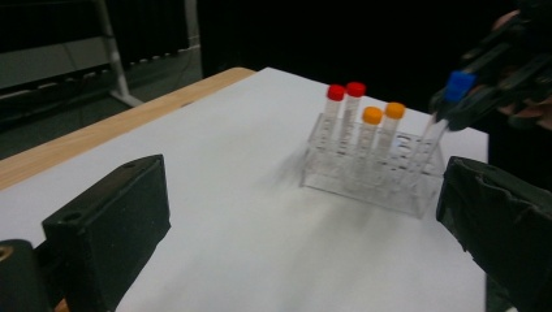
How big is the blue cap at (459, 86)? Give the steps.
Real size ≈ 2.2 cm
Endpoints: (454, 101), (464, 73)
Size in the image = √((464 - 454)² + (101 - 73)²) = 30 px
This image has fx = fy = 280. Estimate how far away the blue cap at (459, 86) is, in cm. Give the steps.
Depth = focal length · real size / size in the image = 280 · 2.2 / 30 = 20.5 cm
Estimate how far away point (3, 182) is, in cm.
36.6
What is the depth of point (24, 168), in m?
0.39
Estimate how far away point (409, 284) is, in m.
0.27
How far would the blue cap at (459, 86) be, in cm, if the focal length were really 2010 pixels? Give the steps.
Depth = focal length · real size / size in the image = 2010 · 2.2 / 30 = 147.4 cm
